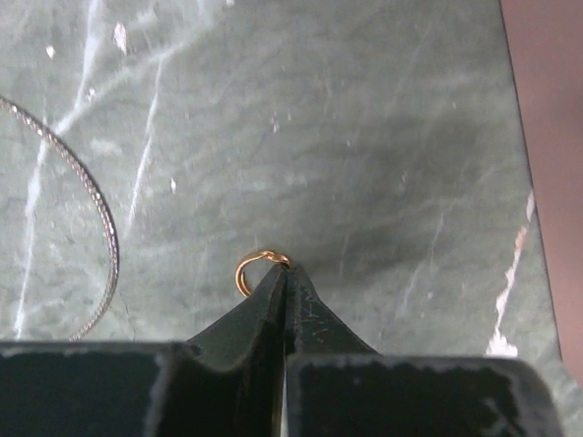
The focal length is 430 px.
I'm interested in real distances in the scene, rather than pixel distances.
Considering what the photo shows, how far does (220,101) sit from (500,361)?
11.3 centimetres

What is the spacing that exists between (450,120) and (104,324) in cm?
14.2

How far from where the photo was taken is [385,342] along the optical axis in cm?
17.0

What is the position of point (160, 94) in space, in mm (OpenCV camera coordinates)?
(-39, -36, 127)

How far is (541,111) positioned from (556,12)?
3.2 centimetres

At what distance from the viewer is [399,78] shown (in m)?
0.129

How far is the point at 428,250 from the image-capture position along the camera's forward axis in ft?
0.505

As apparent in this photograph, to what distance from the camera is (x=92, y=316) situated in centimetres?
15.7

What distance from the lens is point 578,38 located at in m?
0.091

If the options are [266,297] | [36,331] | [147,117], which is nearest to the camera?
[266,297]

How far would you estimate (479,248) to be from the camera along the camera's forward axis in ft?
0.508

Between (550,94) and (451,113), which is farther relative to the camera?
(451,113)

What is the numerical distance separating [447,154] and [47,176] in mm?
128

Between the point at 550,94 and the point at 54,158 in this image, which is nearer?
the point at 550,94

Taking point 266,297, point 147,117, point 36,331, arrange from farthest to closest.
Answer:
1. point 36,331
2. point 147,117
3. point 266,297

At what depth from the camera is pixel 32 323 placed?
157 millimetres

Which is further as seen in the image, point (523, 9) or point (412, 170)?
point (412, 170)

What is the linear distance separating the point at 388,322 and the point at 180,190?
94 millimetres

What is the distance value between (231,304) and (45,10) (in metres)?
0.107

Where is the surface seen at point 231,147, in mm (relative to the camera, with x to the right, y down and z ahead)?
(-19, -22, 135)

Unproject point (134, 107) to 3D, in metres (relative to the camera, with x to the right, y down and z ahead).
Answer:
(-0.047, -0.033, 0.128)

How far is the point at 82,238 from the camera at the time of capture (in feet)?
0.474

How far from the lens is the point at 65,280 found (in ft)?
0.495
